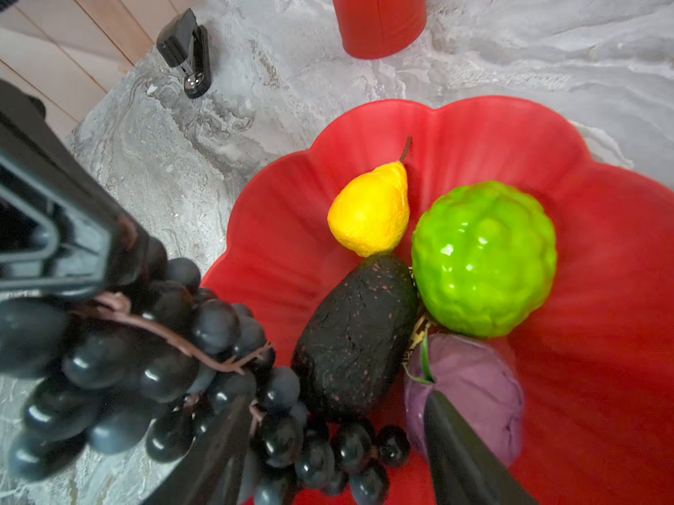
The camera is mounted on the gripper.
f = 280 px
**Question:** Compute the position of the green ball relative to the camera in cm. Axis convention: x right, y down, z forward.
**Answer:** [6.3, -0.2, 11.9]

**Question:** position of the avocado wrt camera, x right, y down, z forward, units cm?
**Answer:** [1.0, 4.2, 13.6]

